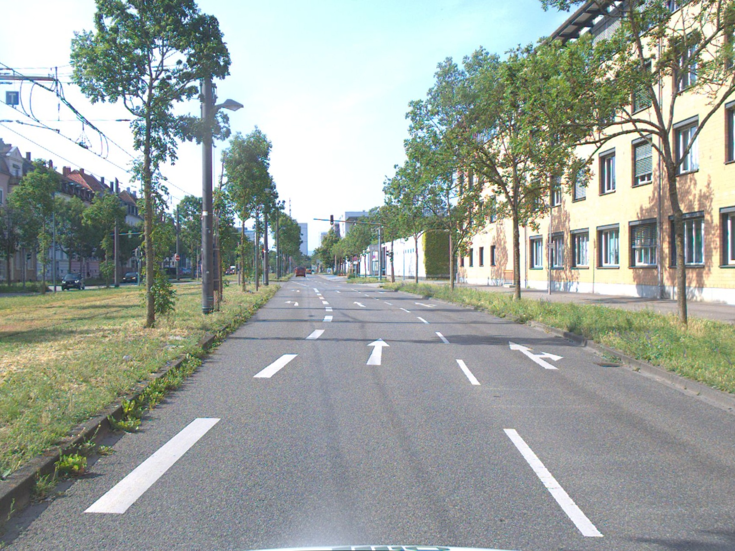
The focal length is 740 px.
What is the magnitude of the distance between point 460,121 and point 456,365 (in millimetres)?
18320

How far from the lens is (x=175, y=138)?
1658cm

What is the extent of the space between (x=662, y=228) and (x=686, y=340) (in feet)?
60.5

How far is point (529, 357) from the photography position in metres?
14.3

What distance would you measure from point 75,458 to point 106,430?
1080mm

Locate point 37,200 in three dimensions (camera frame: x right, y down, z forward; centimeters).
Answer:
(-1811, -391, 4037)

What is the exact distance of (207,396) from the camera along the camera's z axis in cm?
914

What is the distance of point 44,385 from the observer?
834 centimetres

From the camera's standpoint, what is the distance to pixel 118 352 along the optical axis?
12.4m

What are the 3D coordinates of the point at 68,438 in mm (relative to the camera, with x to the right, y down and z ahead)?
(-2501, 1300, 6159)

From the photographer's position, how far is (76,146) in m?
23.9

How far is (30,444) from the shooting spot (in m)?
5.72

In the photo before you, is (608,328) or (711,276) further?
(711,276)

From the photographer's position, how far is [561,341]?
17.6 meters

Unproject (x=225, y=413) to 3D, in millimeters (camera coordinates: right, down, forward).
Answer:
(-1559, 1445, 8135)

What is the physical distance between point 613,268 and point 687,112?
9.45 meters

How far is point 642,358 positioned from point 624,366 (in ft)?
1.19

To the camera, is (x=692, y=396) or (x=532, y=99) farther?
(x=532, y=99)

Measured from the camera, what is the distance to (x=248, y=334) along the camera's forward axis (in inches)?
711

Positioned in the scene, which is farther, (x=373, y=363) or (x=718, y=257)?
(x=718, y=257)

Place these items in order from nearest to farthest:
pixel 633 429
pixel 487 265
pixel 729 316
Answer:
pixel 633 429
pixel 729 316
pixel 487 265

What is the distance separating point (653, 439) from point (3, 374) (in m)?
8.08

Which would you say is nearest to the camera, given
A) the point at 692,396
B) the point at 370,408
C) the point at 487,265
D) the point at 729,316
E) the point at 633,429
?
the point at 633,429
